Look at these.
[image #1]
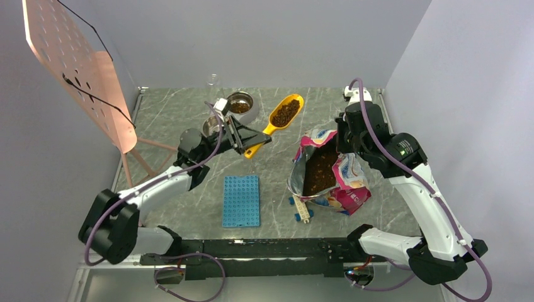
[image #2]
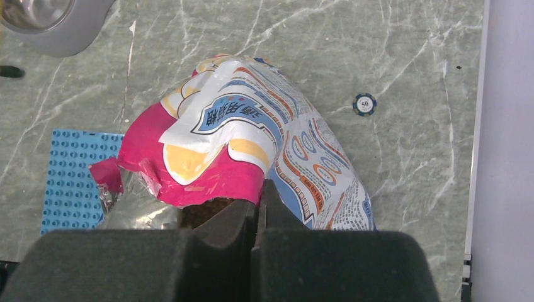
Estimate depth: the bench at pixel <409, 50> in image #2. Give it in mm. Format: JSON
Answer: {"value_mm": 468}
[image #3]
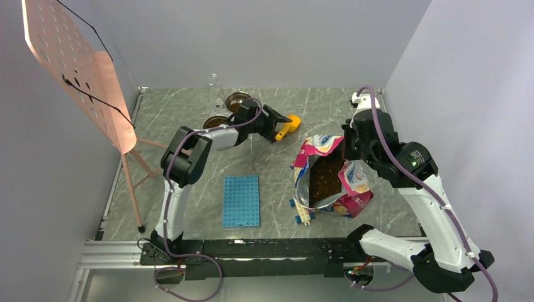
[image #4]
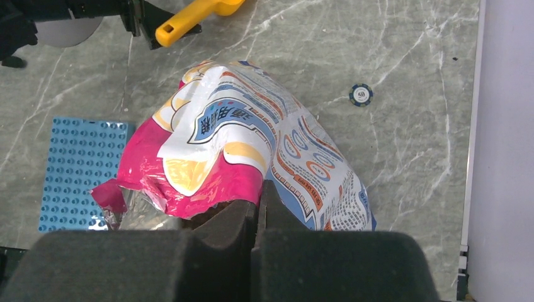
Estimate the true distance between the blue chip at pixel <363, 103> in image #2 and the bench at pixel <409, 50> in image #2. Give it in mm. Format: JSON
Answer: {"value_mm": 124}
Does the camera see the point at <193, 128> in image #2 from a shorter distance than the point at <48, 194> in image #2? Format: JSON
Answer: {"value": true}
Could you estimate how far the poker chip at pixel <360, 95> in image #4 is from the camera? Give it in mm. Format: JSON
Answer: {"value_mm": 465}
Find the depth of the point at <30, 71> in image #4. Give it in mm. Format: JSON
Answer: {"value_mm": 474}
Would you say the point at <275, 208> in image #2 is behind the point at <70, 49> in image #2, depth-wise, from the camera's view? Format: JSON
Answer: {"value": false}
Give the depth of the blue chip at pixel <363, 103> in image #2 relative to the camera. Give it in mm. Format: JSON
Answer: {"value_mm": 463}
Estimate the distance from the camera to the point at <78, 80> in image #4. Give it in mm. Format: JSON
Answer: {"value_mm": 473}
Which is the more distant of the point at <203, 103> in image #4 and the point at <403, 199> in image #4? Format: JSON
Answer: {"value": "point at <403, 199> in image #4"}
